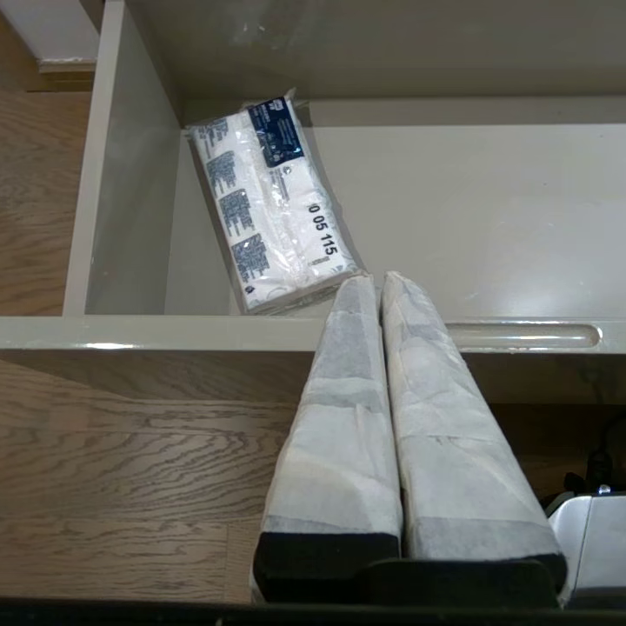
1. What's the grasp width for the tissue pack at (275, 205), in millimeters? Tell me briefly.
For the tissue pack at (275, 205), the width is 105 millimeters.
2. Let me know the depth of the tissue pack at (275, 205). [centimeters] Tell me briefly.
Relative to the camera, the tissue pack at (275, 205) sits at a depth of 50.7 centimeters.
